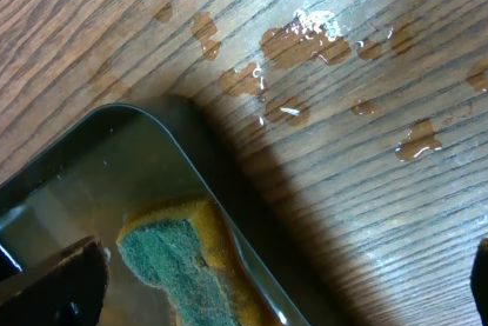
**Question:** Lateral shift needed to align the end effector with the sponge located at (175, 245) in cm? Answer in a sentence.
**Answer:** With respect to the gripper tips, the lateral displacement of the sponge located at (175, 245) is 5.3cm to the left.

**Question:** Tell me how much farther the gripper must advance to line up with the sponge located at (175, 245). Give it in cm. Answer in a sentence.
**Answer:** The approach-axis offset between the TCP and the sponge located at (175, 245) is 6.5cm.

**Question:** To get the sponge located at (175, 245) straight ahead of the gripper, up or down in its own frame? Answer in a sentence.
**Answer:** For pointing at the sponge located at (175, 245), the required vertical shift in gripper coordinates is down.

